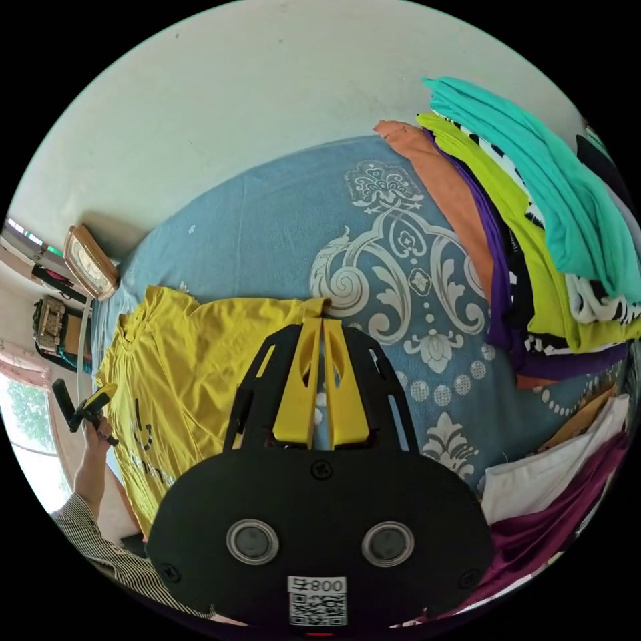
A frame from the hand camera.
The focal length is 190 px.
<question>Okay, the surface at (203, 292) versus the surface at (354, 228): which one's closer to the camera?</question>
<answer>The surface at (354, 228) is nearer the lens.</answer>
<question>Distance from camera: which is greater, the surface at (211, 304) or the surface at (470, 324)?</question>
<answer>The surface at (211, 304) is farther.</answer>
<question>How far into the scene is the surface at (315, 254), counting from the camera?</question>
<answer>Depth: 0.223 m.</answer>
